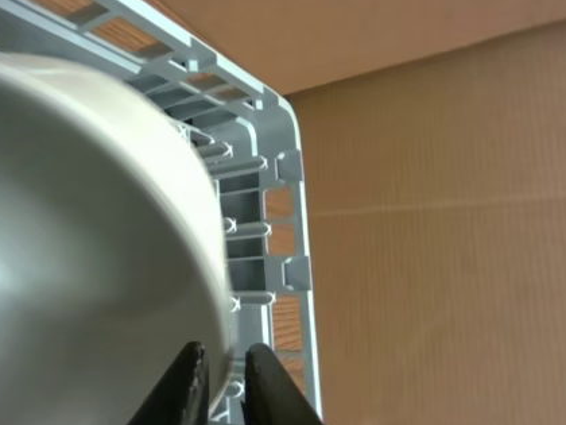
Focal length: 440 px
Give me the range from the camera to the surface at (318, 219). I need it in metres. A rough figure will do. 0.64
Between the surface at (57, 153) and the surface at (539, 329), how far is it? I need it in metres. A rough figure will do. 0.54
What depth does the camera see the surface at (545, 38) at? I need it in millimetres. 550
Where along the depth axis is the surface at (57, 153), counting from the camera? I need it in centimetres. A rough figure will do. 11
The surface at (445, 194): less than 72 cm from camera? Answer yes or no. yes
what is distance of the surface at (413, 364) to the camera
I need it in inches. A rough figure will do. 22
